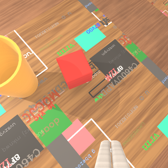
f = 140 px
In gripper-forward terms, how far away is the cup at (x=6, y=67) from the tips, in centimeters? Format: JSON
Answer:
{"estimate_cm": 12.7}
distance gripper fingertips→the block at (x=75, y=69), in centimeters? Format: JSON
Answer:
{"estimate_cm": 13.1}
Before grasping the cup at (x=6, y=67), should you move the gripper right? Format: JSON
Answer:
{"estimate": false}
